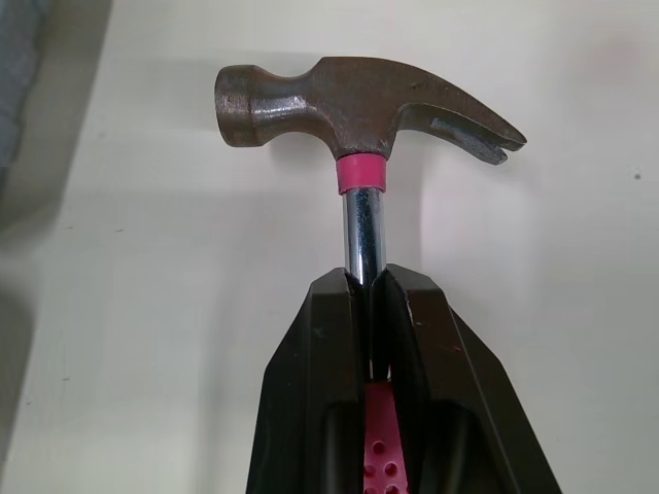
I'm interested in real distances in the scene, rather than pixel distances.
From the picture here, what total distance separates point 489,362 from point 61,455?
0.373 ft

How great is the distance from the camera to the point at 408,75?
0.103 meters

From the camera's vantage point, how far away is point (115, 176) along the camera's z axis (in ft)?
0.397

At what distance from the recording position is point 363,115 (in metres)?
0.101

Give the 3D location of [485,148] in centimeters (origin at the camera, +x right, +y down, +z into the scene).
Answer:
(4.3, -2.8, 11.3)

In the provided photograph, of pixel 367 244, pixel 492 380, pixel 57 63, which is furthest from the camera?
pixel 57 63

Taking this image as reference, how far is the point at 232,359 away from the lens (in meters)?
0.112

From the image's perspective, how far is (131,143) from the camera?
0.123 m

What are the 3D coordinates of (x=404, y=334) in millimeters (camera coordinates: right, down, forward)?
(13, 16, 72)

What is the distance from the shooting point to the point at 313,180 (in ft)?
0.401

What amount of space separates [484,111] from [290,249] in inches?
2.56

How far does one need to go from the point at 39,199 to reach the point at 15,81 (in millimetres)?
33

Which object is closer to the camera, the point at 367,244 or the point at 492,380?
the point at 492,380

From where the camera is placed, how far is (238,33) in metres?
0.131

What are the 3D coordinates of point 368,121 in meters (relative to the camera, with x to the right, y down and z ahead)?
(0.009, -0.031, 0.101)

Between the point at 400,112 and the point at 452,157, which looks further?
the point at 452,157

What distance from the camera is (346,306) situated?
0.247 ft

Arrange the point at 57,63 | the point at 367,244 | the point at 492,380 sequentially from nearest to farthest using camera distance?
the point at 492,380
the point at 367,244
the point at 57,63

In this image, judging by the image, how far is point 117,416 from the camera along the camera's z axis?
11.0 centimetres

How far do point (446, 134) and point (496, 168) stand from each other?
2.2cm

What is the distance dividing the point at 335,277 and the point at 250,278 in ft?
0.108

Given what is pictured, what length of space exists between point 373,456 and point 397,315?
3.2 cm

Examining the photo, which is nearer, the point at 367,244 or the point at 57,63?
the point at 367,244
